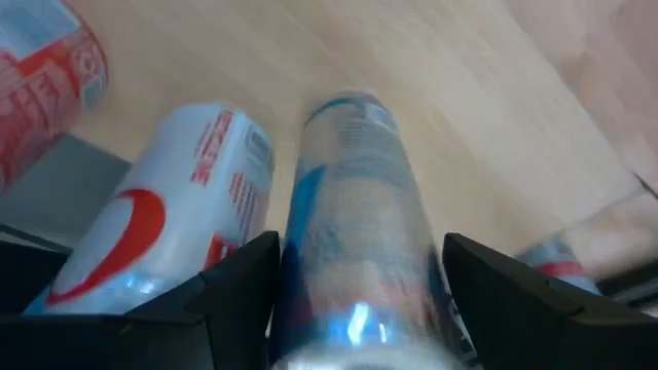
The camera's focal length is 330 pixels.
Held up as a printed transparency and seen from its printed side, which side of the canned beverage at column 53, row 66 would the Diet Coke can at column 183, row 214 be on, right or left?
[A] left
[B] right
B

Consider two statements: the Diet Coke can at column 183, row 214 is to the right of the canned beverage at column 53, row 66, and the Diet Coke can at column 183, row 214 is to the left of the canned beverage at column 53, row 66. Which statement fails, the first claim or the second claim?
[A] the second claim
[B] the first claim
A

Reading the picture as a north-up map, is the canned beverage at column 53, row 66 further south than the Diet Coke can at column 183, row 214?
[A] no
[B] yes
A

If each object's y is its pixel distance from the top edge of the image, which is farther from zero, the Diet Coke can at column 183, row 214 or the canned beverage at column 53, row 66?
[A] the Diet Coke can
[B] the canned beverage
A

